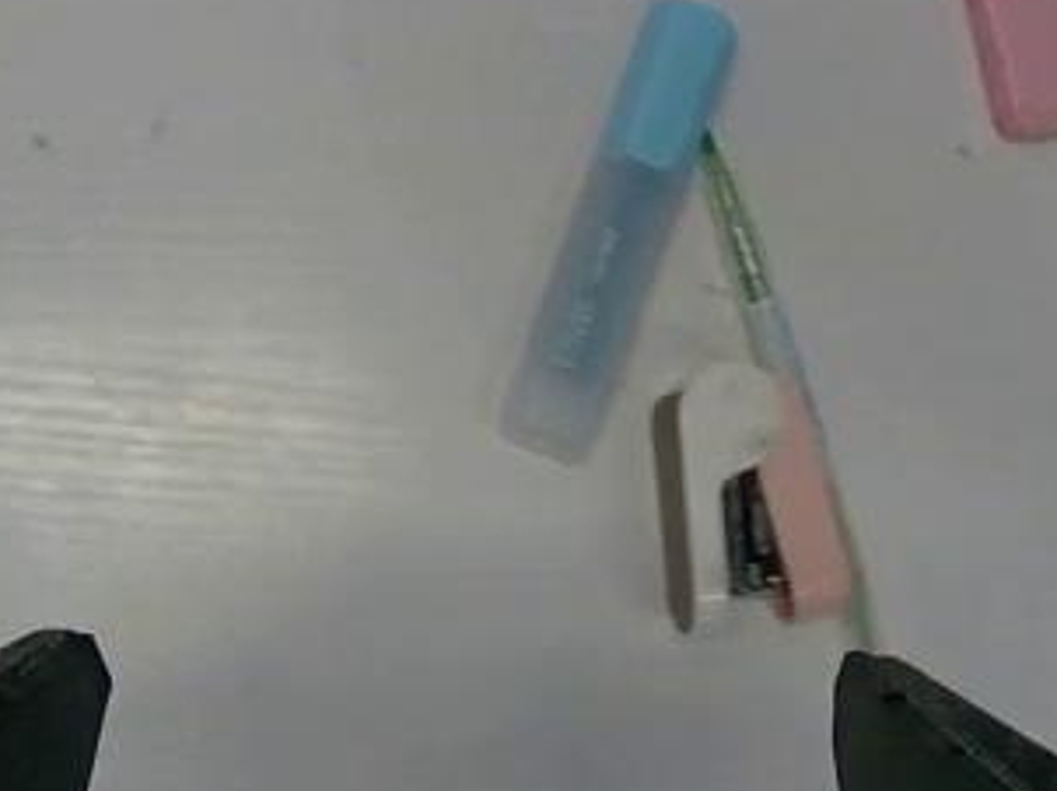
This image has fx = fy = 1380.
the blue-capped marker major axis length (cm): 11.6
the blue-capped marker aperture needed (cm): 2.2
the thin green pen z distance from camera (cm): 34.6
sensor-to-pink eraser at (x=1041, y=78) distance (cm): 35.0
